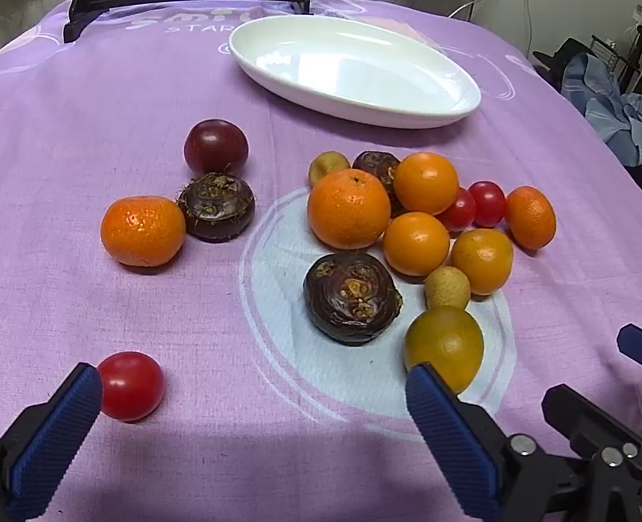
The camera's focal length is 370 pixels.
Pick the nearer of point x=211, y=459 and point x=290, y=40.

Point x=211, y=459.

Guess how far point x=480, y=87 is from the lens. I need it in centimeters.

40 centimeters.

Distance of point x=111, y=24 from camera < 20 centimeters?

No.

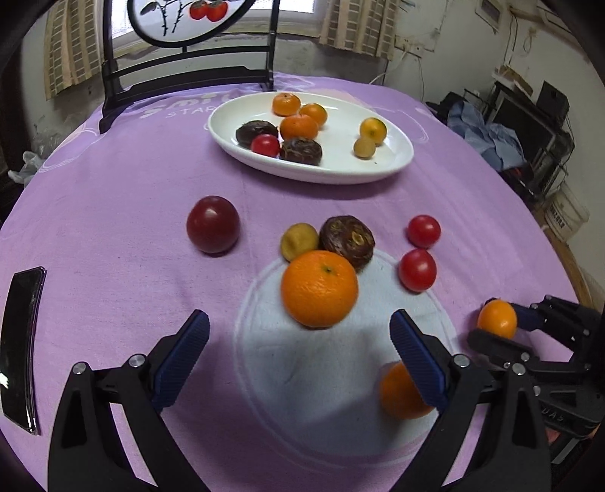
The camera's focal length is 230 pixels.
Pick the nearer of point x=285, y=61 and point x=218, y=421.

Point x=218, y=421.

Guess how far point x=334, y=265 is from the lens. I need it in centimeters.

12 centimeters.

Distance of point x=468, y=214 from camera < 50 centimeters?

Yes.

